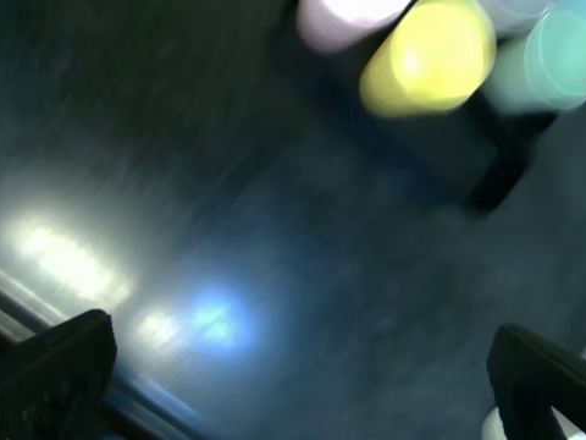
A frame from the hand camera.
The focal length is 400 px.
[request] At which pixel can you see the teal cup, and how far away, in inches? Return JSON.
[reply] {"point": [553, 54], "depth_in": 13.3}
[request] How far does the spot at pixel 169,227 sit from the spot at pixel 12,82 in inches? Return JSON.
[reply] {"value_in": 6.2}
